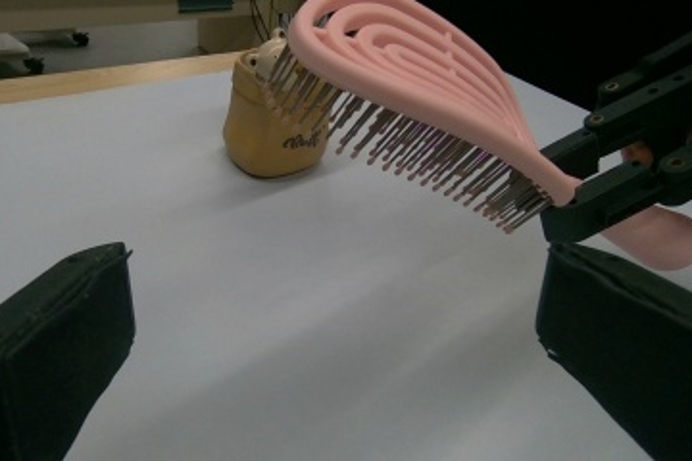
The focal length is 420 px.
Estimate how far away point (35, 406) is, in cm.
6.0
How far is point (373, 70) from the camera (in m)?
0.114
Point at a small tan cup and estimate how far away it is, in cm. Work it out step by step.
Pixel: (273, 148)
Edges: (231, 96), (308, 166)
Apparent size = sqrt((308 - 231)^2 + (166 - 96)^2) = 104 px
Actual size ≈ 7.8 cm
Depth = focal length * actual size / apparent size = 420 * 7.8 / 104 = 31.5 cm
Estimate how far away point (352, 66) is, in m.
0.110
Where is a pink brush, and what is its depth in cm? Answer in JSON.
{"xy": [379, 62], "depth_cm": 12.1}
